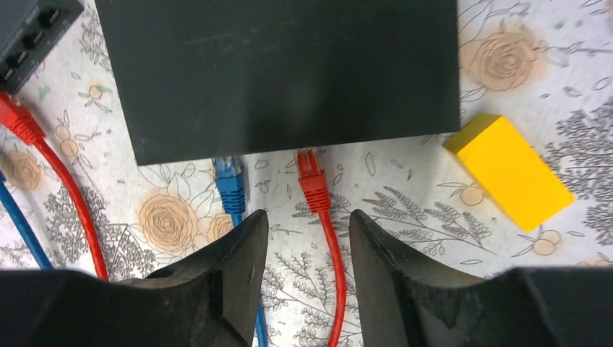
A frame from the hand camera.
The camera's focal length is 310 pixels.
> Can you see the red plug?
Yes.
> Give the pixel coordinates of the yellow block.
[510, 170]
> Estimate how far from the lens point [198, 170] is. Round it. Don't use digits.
Eighteen centimetres.
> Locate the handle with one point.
Handle not found.
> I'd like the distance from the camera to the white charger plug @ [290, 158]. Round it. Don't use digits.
White charger plug not visible.
